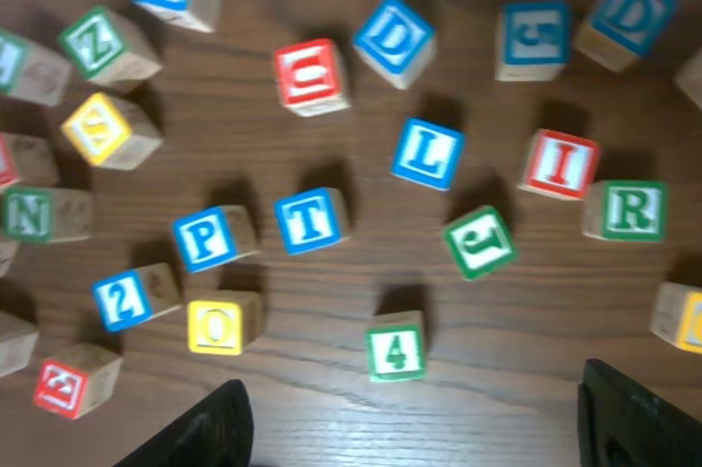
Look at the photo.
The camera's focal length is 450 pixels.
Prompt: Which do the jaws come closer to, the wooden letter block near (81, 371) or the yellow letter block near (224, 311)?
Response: The closer one is the yellow letter block.

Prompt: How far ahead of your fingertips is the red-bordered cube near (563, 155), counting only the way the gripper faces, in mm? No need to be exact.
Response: Roughly 149 mm.

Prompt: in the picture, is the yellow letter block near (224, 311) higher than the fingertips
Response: Yes.

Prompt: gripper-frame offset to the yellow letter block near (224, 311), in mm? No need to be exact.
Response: Go 99 mm left, 64 mm down and 136 mm forward.

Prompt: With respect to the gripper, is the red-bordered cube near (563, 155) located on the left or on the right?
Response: The answer is right.

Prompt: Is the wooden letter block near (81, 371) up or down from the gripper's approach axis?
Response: You'd move down.

